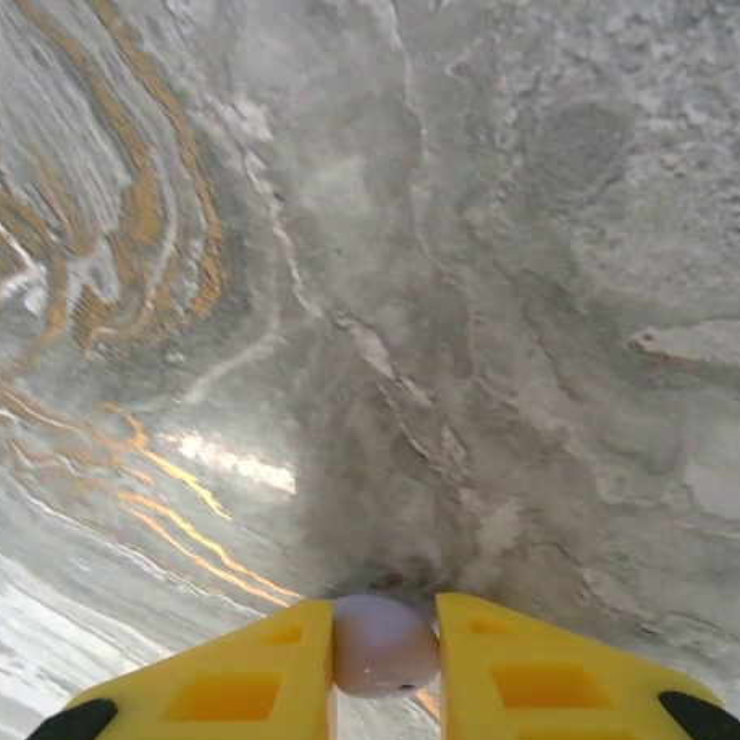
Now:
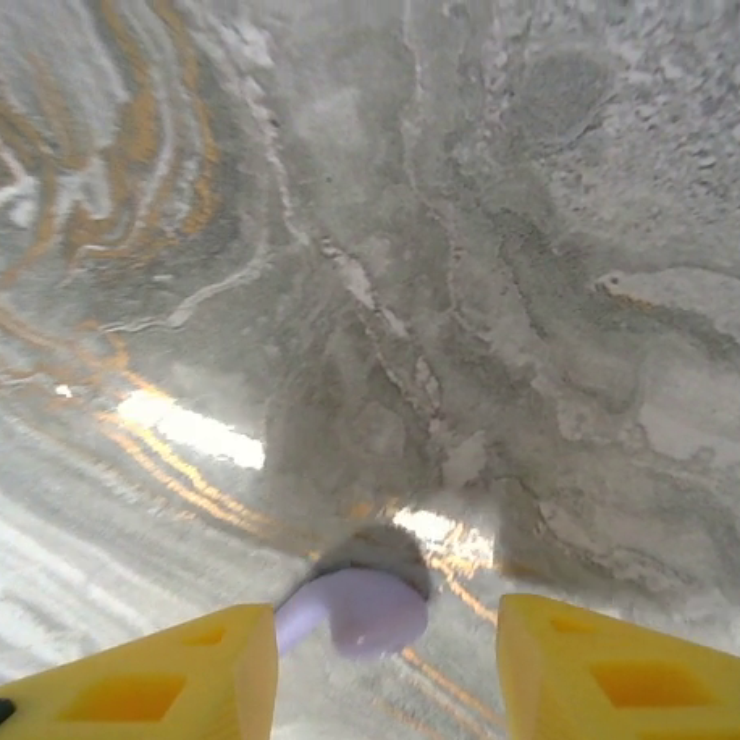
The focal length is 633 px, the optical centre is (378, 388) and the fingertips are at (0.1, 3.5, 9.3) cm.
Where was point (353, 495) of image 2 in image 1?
[385, 567]
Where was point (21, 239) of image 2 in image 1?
[34, 326]
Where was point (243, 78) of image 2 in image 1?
[243, 154]
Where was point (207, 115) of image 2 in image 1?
[210, 193]
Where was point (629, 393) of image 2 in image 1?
[671, 453]
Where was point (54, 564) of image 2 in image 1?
[87, 642]
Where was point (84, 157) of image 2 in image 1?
[91, 242]
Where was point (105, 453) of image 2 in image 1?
[131, 532]
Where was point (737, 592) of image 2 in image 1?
out of view
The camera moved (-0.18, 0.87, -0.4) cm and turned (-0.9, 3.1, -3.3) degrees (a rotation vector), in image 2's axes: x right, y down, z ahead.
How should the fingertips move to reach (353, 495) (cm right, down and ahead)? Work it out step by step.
Match in image 1: (385, 567)
Lens distortion: small
Corrected for the turn = (385, 567) rotated by (0.9, -3.1, 3.3) degrees = (341, 556)
Disparity in y = 556 − 495 = 61 px
Pixels from centre = 556 − 388 = 168 px
Depth = (focal length × move down − pixels from centre × move ahead) / disparity = (633 × 0.87 − 168 × (-0.4)) / 61 = (550.71 − (-67.2)) / 61 = 617.91 / 61 = 10.1 cm
Right of the camera = (x − centre x) × depth / focal length = (353 − 378) × 10.1 / 633 = -0.4 cm
Down from the camera = (y − centre y) × depth / focal length = (495 − 388) × 10.1 / 633 = 1.7 cm
From the fingertips = (right, down, depth) − fingertips = (-0.4, 1.7, 10.1) − (0.1, 3.5, 9.3) = (-0.5, -1.8, 0.8) cm
Between the fingers? maybe
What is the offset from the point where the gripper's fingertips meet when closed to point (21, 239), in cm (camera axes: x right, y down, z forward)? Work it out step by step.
Match in image 1: (34, 326)
Lens distortion: small
Corrected for the turn = (34, 326) rotated by (0.9, -3.1, 3.3) degrees = (-8, 292)
Disparity in y = 292 − 239 = 53 px
Pixels from centre = 292 − 388 = -96 px
Depth = (focal length × move down − pixels from centre × move ahead) / disparity = (633 × 0.87 − (-96) × (-0.4)) / 53 = (550.71 − 38.4) / 53 = 512.31 / 53 = 9.7 cm
Right of the camera = (x − centre x) × depth / focal length = (21 − 378) × 9.7 / 633 = -5.5 cm
Down from the camera = (y − centre y) × depth / focal length = (239 − 388) × 9.7 / 633 = -2.3 cm
From the fingertips = (right, down, depth) − fingertips = (-5.5, -2.3, 9.7) − (0.1, 3.5, 9.3) = (-5.6, -5.8, 0.4) cm
Between the fingers? no
